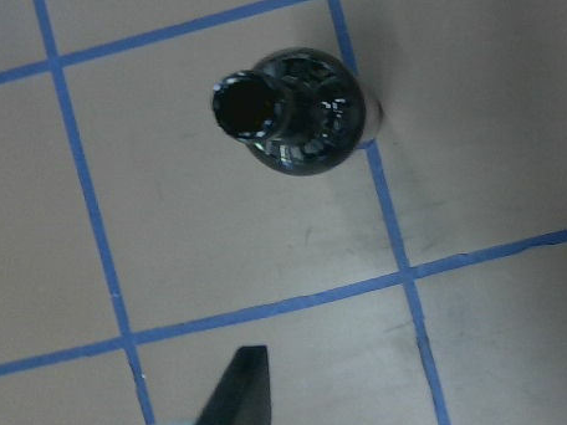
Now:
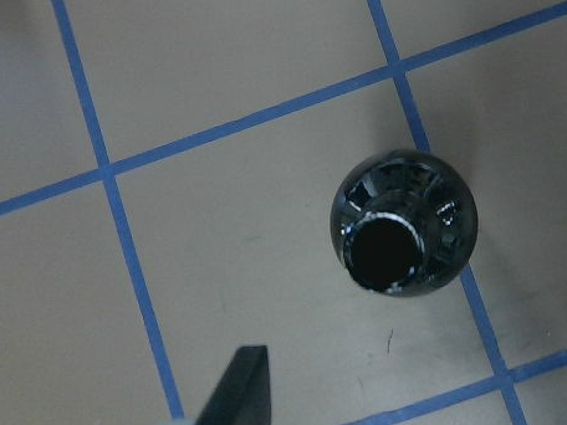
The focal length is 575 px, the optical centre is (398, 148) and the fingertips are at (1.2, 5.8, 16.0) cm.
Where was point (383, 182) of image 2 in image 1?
[284, 70]
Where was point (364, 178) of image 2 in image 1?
[267, 66]
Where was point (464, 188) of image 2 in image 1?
[355, 90]
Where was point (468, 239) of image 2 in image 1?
[353, 130]
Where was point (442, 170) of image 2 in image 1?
[341, 73]
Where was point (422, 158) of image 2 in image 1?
[326, 58]
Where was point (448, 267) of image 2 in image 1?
[336, 150]
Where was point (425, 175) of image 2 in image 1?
[324, 73]
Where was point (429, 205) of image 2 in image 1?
[318, 96]
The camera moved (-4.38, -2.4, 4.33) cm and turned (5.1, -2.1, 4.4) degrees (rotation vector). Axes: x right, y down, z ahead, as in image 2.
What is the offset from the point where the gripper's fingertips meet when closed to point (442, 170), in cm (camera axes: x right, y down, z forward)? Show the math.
Match in image 1: (341, 73)
Lens distortion: small
Corrected for the turn = (341, 73) rotated by (-5.1, 2.1, -4.4) degrees = (359, 128)
Parallax in x = 359 − 442 = -83 px
Pixels from centre = 359 − 398 = -39 px
Depth = (focal length × move right − pixels from centre × move ahead) / parallax = (575 × (-4.38) − (-39) × 4.33) / (-83) = (-2518.5 − (-168.87)) / (-83) = -2349.63 / (-83) = 28.3 cm
Right of the camera = (x − centre x) × depth / focal length = (442 − 398) × 28.3 / 575 = 2.2 cm
Down from the camera = (y − centre y) × depth / focal length = (170 − 148) × 28.3 / 575 = 1.1 cm
From the fingertips = (right, down, depth) − fingertips = (2.2, 1.1, 28.3) − (1.2, 5.8, 16.0) = (1.0, -4.7, 12.3) cm
Would closing now pinch that exact spot? no
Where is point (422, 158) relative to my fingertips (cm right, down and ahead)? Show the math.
Match in image 1: (326, 58)
Lens distortion: small
Corrected for the turn = (326, 58) rotated by (-5.1, 2.1, -4.4) degrees = (343, 115)
Parallax in x = 343 − 422 = -79 px
Pixels from centre = 343 − 398 = -55 px
Depth = (focal length × move right − pixels from centre × move ahead) / parallax = (575 × (-4.38) − (-55) × 4.33) / (-79) = (-2518.5 − (-238.15)) / (-79) = -2280.35 / (-79) = 28.9 cm
Right of the camera = (x − centre x) × depth / focal length = (422 − 398) × 28.9 / 575 = 1.2 cm
Down from the camera = (y − centre y) × depth / focal length = (158 − 148) × 28.9 / 575 = 0.5 cm
From the fingertips = (right, down, depth) − fingertips = (1.2, 0.5, 28.9) − (1.2, 5.8, 16.0) = (0.0, -5.3, 12.9) cm
Would closing now pinch that exact spot? no
